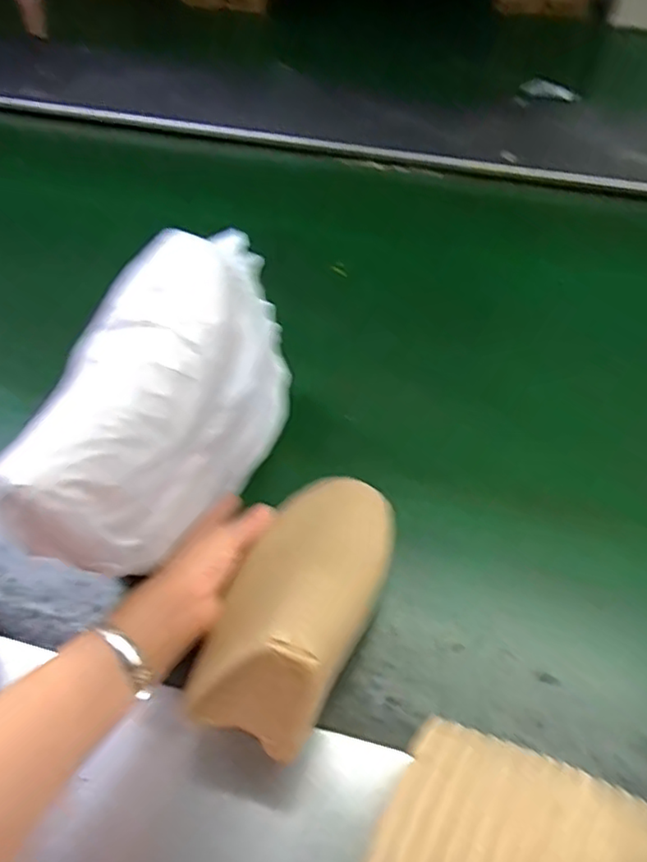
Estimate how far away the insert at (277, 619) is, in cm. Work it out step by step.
Edge pixels: (361, 480), (236, 729)
Actual size ~ 19.5 cm
Size in pixels = sqrt((361 - 236)**2 + (729 - 480)**2) = 279 px
Focal length ~ 630 px
Distance from the camera = focal length * actual size / size in pixels = 630 * 19.5 / 279 = 44.0 cm
